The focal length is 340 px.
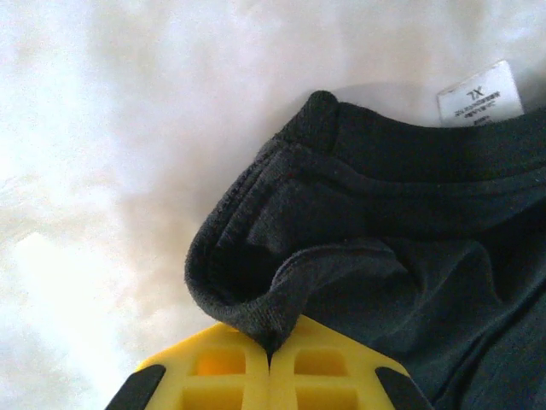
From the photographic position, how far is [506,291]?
14.0cm

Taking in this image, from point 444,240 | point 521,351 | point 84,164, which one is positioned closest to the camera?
point 84,164

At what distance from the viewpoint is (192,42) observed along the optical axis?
90 mm

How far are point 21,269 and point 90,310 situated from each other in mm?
24

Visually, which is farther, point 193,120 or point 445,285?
point 445,285

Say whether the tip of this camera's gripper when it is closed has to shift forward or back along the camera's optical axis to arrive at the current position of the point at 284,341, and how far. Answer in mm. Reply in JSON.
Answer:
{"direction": "back", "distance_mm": 20}

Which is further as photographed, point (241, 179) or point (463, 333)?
point (463, 333)

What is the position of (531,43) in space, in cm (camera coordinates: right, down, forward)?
(9.7, -6.0, 12.2)

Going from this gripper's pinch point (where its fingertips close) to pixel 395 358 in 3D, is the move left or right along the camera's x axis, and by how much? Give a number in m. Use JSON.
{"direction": "right", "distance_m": 0.052}

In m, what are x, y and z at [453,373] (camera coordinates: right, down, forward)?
(0.089, 0.079, 0.158)

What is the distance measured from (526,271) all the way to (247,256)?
0.391 feet

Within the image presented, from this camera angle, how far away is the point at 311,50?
0.330 ft

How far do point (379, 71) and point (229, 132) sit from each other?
0.05 metres

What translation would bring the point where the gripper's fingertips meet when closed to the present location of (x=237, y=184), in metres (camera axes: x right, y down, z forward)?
(-0.010, -0.041, 0.007)

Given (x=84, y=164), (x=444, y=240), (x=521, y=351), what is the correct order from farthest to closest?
(x=521, y=351) → (x=444, y=240) → (x=84, y=164)

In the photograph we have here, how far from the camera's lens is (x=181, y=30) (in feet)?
0.29

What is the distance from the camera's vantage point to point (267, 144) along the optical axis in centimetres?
10.4

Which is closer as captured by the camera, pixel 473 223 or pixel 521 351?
pixel 473 223

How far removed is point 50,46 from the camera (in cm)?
8.2

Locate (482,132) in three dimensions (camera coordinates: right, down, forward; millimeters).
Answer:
(78, -27, 120)

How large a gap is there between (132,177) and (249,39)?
5.2cm

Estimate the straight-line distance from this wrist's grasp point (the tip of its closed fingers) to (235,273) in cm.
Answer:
1.9

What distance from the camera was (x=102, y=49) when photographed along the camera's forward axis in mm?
85

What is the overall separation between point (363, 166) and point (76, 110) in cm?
8.6

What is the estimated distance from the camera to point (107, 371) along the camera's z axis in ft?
0.39

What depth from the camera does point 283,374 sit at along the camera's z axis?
0.06 metres

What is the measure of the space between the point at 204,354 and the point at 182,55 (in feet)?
0.25
